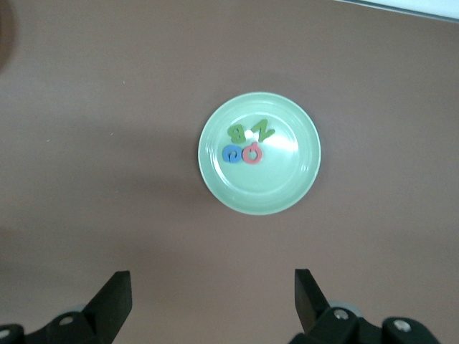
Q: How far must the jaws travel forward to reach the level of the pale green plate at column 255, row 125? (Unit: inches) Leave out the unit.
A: 12.2
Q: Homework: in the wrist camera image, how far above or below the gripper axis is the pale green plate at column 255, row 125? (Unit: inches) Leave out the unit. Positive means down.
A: -4.1
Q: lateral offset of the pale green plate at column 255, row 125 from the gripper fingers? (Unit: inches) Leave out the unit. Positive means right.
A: 2.1
